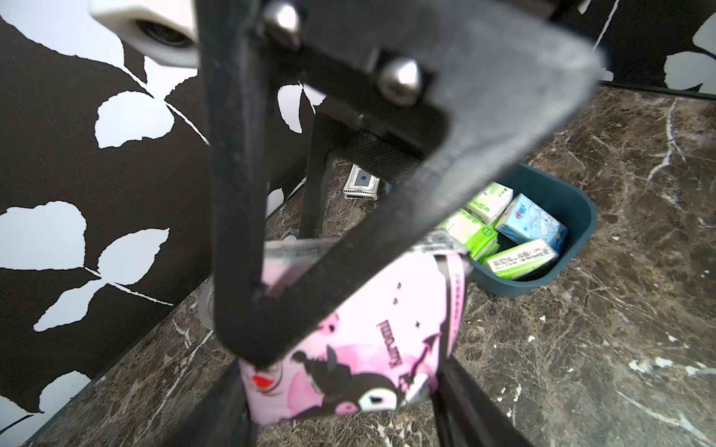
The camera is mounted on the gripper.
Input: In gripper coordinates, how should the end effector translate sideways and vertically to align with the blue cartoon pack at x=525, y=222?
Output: Right by 22.3 cm and down by 6.3 cm
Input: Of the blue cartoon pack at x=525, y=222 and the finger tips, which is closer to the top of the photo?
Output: The blue cartoon pack at x=525, y=222
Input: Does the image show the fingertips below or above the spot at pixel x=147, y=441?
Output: Above
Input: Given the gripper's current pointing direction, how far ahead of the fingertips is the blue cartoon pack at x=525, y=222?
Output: 22.1 cm
